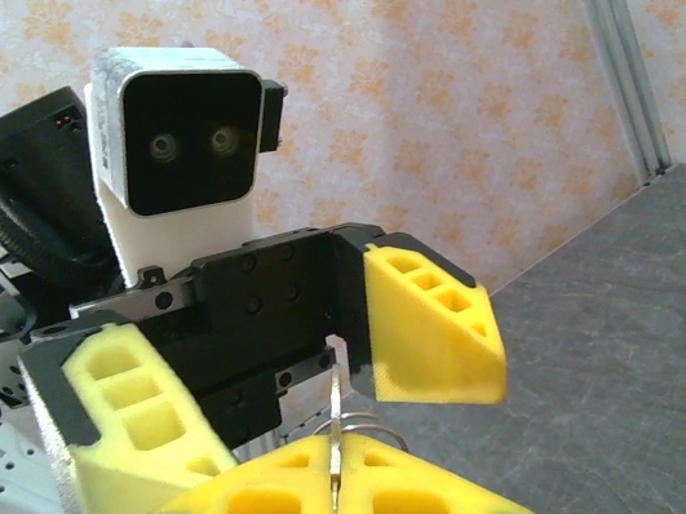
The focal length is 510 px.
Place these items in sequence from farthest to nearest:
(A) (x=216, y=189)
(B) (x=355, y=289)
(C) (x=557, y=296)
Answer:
(C) (x=557, y=296), (B) (x=355, y=289), (A) (x=216, y=189)

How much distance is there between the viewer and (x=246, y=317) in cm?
17.5

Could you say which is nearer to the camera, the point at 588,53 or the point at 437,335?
the point at 437,335

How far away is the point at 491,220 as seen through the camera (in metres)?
0.775

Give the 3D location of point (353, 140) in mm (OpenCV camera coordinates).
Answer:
(14, -157, 686)

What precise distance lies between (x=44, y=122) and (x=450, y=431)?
1.678 feet

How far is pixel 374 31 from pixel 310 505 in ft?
2.183

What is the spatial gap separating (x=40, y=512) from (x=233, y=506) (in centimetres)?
45.0

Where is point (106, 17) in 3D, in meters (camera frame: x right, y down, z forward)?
(-0.268, -0.271, 0.573)

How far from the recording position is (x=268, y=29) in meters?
0.618

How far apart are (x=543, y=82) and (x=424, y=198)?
9.26 inches

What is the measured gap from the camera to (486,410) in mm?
568

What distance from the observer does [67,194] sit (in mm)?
199

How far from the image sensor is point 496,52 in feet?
2.283

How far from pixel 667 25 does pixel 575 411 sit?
0.511 m

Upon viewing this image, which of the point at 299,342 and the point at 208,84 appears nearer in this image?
the point at 208,84

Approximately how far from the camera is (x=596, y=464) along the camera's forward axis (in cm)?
45.1

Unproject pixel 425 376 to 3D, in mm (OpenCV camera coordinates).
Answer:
(27, 39, 164)

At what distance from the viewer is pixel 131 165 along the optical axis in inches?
5.53

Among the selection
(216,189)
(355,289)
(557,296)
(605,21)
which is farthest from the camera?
(605,21)

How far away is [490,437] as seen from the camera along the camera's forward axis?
0.535 m

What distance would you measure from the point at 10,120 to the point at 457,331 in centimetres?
18.0

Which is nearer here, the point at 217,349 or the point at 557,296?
the point at 217,349
